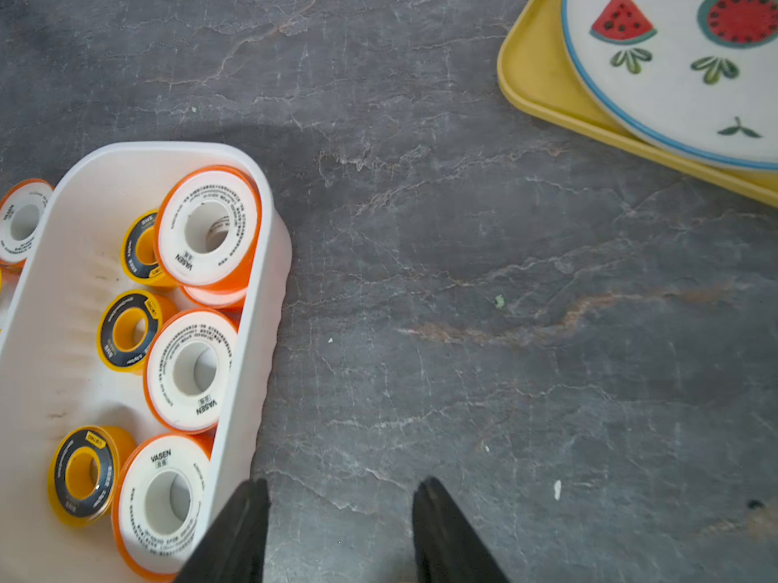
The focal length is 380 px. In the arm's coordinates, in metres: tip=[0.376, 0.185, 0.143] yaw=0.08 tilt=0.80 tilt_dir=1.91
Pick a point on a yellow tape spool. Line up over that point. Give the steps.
Yellow tape spool: pixel (94, 451)
Going straight down, the gripper lands at: (399, 447)
Offset right in the picture ≈ -0.192 m
Offset up in the picture ≈ -0.006 m
Picture right, in the arm's axes = (cos(yaw), sin(yaw)) = (cos(0.08), sin(0.08)) = (0.997, 0.080)
Picture up, in the arm's axes = (-sin(yaw), cos(yaw)) = (-0.080, 0.997)
Move = offset right × picture right + offset up × picture up = -0.192 × (0.997, 0.080) + (-0.006) × (-0.080, 0.997) = (-0.191, -0.021) m
Target = tip + move = (0.376, 0.185) + (-0.191, -0.021) = (0.185, 0.164) m
Distance to move = √((-0.191)² + (-0.021)²) = 0.192 m
Lined up to begin with (within 0.02 m)? 0.192 ≥ 0.02, so no
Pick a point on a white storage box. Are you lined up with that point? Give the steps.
White storage box: pixel (42, 569)
Going straight down, the gripper lands at: (399, 447)
Offset right in the picture ≈ -0.199 m
Offset up in the picture ≈ -0.063 m
Picture right, in the arm's axes = (cos(yaw), sin(yaw)) = (cos(0.08), sin(0.08)) = (0.997, 0.080)
Picture up, in the arm's axes = (-sin(yaw), cos(yaw)) = (-0.080, 0.997)
Move = offset right × picture right + offset up × picture up = -0.199 × (0.997, 0.080) + (-0.063) × (-0.080, 0.997) = (-0.193, -0.079) m
Target = tip + move = (0.376, 0.185) + (-0.193, -0.079) = (0.183, 0.106) m
Distance to move = √((-0.193)² + (-0.079)²) = 0.209 m
Lined up (within 0.02 m)? 0.209 ≥ 0.02, so no
